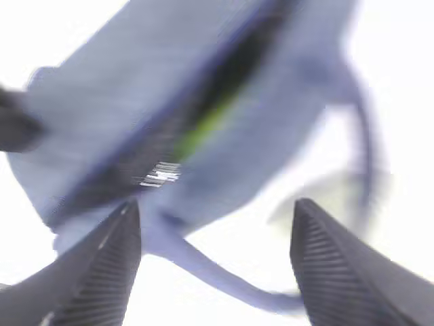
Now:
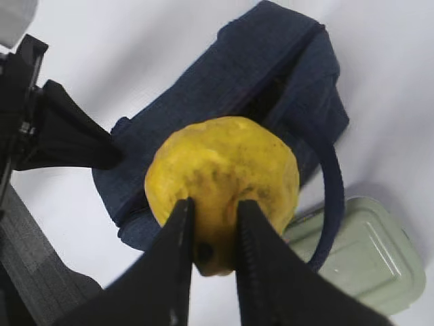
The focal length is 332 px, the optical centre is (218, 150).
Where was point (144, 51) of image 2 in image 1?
out of view
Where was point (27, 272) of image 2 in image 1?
out of view
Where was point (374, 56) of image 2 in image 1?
out of view
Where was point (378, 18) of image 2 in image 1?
out of view
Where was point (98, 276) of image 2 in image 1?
hidden
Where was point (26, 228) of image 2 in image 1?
out of view
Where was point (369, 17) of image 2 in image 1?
out of view
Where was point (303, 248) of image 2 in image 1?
hidden
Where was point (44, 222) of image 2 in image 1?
out of view
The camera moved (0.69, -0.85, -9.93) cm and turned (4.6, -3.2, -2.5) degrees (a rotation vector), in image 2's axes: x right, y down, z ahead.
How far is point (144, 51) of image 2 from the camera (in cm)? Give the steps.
Match in image 1: out of view, so can't triangulate
Depth by eye ≈ 51.8 cm
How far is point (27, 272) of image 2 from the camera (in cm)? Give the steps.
Match in image 1: out of view, so can't triangulate
Depth by eye ≈ 154.0 cm
